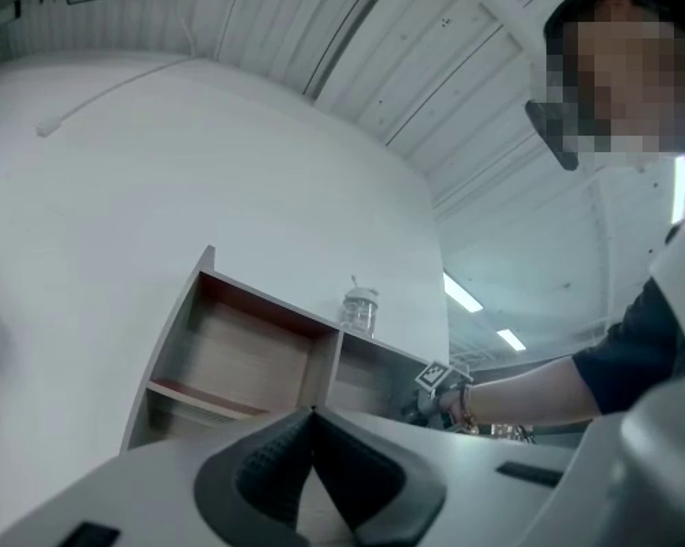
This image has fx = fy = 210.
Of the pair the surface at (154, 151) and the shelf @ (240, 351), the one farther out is the surface at (154, 151).
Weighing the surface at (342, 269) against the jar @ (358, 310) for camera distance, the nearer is the jar @ (358, 310).
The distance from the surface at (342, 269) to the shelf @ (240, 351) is forty-two centimetres.
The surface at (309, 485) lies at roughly thirty-four centimetres from the camera.
